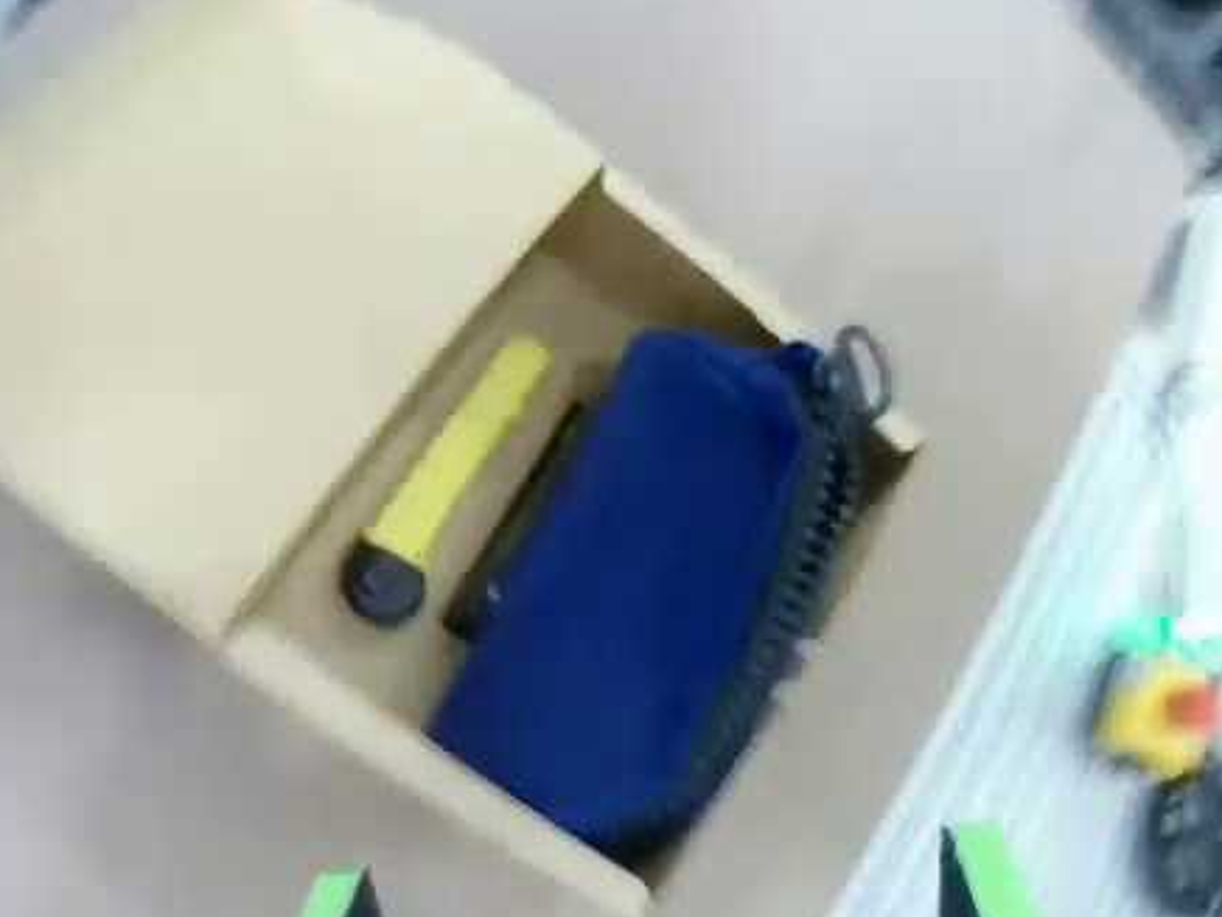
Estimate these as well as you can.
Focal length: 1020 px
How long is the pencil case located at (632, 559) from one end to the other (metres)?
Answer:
roughly 0.207 m
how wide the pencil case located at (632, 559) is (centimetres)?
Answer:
roughly 11.2 cm
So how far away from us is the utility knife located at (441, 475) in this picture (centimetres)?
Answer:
roughly 42.1 cm
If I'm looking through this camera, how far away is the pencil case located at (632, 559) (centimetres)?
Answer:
roughly 38.3 cm
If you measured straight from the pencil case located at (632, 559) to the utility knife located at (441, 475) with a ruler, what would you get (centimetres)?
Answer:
roughly 9.7 cm
